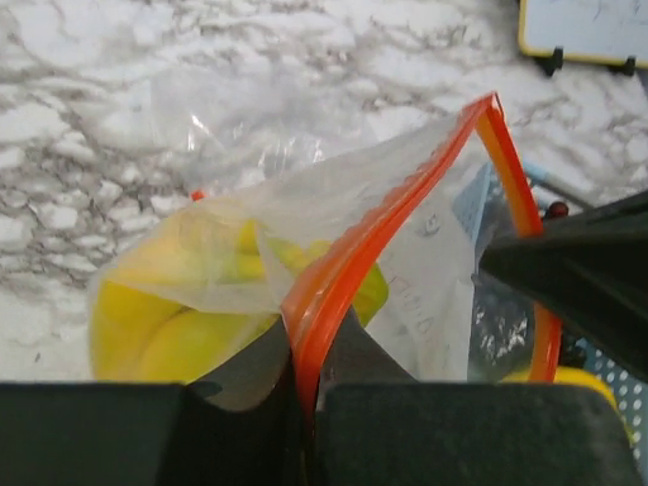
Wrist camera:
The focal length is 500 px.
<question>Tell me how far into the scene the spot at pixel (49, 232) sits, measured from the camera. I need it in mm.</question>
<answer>I'd estimate 420 millimetres.</answer>
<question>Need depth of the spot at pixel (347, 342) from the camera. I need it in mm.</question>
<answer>The camera is 98 millimetres from the spot at pixel (347, 342).</answer>
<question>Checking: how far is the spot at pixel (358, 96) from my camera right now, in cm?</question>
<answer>Estimated at 57.4 centimetres.</answer>
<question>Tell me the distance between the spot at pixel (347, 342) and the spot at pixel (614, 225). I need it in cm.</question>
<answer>The distance is about 12.6 centimetres.</answer>
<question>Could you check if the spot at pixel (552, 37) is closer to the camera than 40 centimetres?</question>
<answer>Nope</answer>
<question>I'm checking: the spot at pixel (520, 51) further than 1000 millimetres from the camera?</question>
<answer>Nope</answer>
